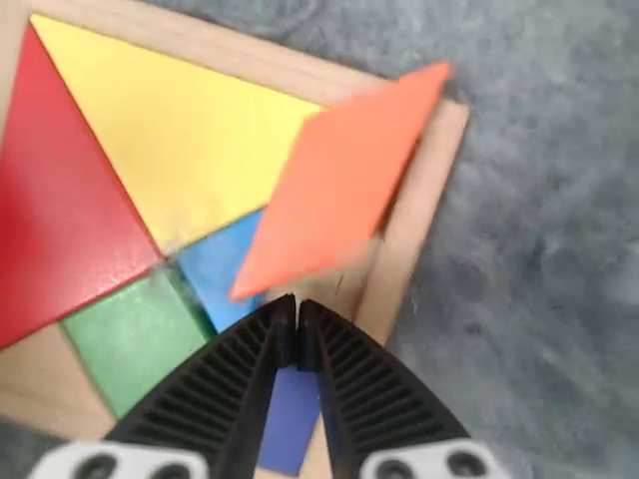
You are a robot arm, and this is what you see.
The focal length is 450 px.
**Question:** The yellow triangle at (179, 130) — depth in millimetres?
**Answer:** around 114 millimetres

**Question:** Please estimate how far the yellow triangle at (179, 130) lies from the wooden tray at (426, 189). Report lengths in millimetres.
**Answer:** around 64 millimetres

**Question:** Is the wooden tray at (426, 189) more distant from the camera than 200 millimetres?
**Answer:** no

